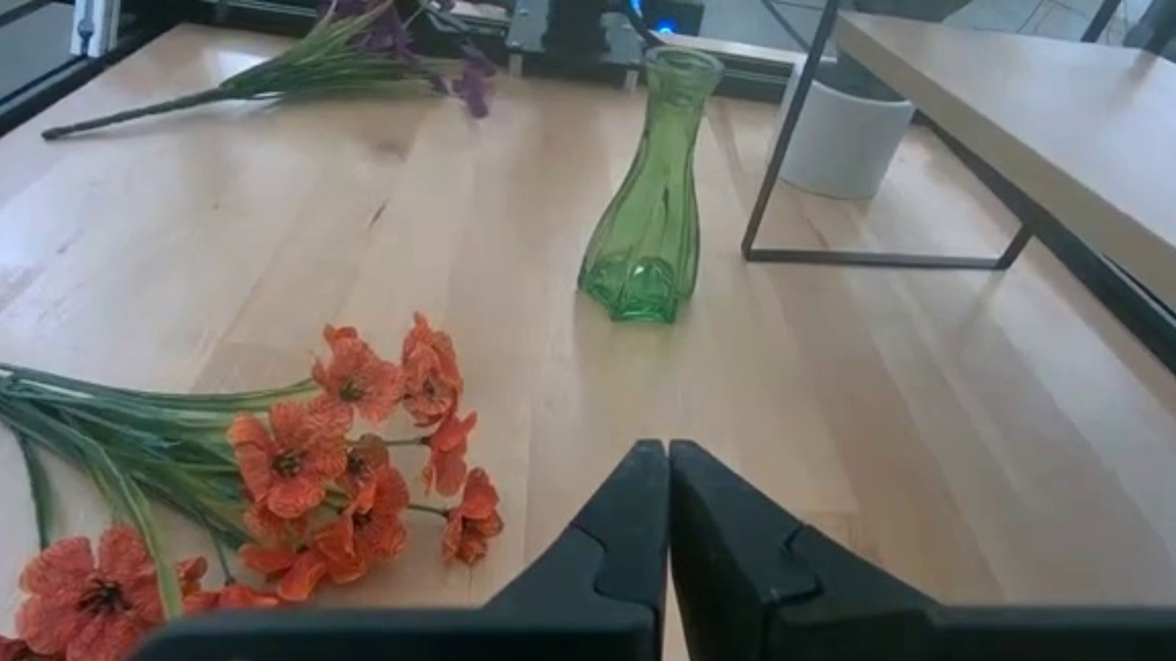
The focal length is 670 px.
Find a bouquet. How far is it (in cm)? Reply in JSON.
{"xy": [254, 460], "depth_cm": 19.8}
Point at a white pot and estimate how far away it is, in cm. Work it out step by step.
Location: (848, 133)
Edges: (828, 195), (861, 98)
Apparent size = sqrt((861 - 828)**2 + (195 - 98)**2) = 102 px
Actual size ~ 7.1 cm
Depth = focal length * actual size / apparent size = 670 * 7.1 / 102 = 46.6 cm
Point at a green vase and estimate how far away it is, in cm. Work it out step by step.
Location: (644, 247)
Edges: (625, 318), (701, 53)
Apparent size = sqrt((701 - 625)**2 + (318 - 53)**2) = 276 px
Actual size ~ 13.3 cm
Depth = focal length * actual size / apparent size = 670 * 13.3 / 276 = 32.3 cm
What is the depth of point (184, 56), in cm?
52.4
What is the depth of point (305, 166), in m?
0.424
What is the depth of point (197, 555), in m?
0.215
